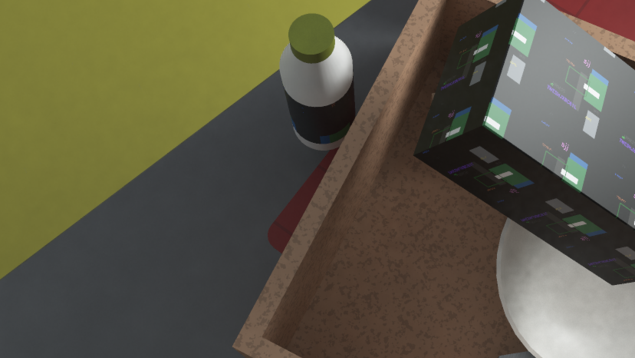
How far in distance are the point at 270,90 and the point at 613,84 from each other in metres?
0.295

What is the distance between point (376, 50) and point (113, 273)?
28.0cm

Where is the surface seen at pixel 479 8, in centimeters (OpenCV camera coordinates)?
(11.5, -12.0, 61.0)

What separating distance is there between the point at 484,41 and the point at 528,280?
0.201 m

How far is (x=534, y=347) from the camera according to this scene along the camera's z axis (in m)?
0.603

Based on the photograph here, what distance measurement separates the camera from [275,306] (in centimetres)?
53.8

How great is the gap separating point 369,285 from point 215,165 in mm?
158

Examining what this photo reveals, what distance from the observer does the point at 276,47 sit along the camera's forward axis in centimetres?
152.6

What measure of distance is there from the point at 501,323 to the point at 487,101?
0.765 ft

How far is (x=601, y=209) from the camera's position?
0.490 meters

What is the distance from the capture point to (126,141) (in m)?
1.487

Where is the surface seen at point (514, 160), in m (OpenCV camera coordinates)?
(0.109, -0.010, 0.477)

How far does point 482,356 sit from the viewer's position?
2.083ft

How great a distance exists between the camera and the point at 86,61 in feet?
5.055

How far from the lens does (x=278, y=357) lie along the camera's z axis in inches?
20.79

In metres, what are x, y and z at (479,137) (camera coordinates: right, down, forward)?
(0.088, -0.022, 0.470)

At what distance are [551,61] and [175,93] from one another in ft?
3.570

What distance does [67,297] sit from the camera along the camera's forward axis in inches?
26.46
